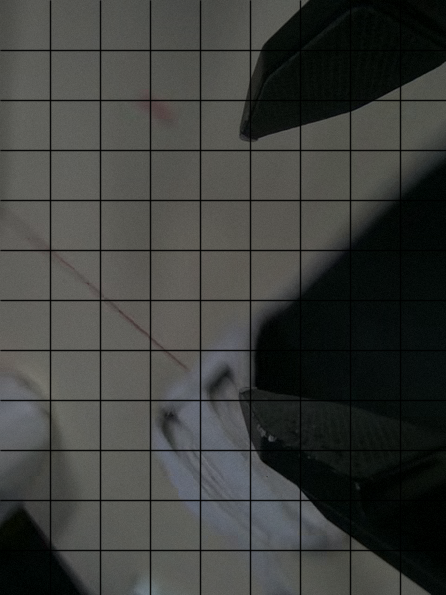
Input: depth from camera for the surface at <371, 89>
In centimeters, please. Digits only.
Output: 7.9
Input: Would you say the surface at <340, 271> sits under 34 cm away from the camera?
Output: Yes
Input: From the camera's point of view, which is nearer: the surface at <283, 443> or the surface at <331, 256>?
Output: surface at <283, 443>
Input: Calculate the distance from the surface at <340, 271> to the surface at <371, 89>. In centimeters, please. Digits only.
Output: 10.3
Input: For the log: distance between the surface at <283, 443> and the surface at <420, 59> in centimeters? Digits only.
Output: 7.7
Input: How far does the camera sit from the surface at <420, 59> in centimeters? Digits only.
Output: 6.8
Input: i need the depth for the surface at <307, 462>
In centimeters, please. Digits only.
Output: 6.3
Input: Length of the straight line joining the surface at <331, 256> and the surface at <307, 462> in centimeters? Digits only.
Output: 12.6
